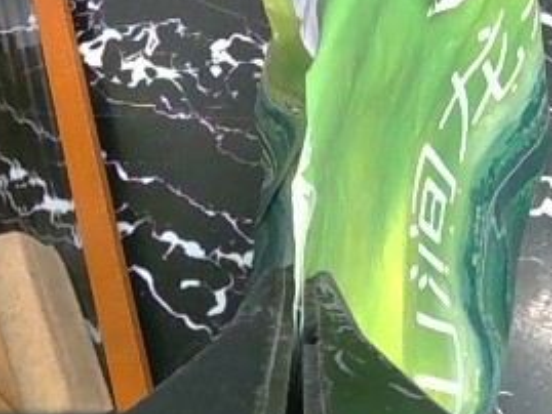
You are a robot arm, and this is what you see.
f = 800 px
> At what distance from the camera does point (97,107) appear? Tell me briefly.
Depth: 19.6 in.
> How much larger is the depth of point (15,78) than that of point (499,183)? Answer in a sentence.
It's 8.6 in farther away.
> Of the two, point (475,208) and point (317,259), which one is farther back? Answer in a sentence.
The farther one is point (475,208).
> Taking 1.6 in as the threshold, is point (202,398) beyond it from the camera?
yes
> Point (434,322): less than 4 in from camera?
no
